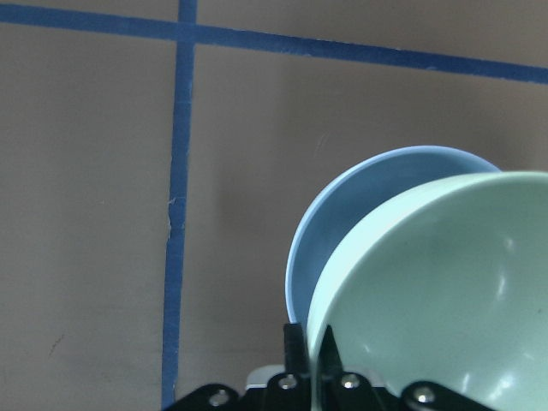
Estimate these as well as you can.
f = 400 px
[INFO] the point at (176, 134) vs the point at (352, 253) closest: the point at (352, 253)
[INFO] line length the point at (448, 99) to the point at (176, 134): 6.4 inches
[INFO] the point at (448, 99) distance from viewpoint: 9.4 inches
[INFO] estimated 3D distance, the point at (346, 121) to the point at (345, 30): 2.0 inches
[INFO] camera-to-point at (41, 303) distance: 9.3 inches
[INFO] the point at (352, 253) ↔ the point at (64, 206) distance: 6.7 inches
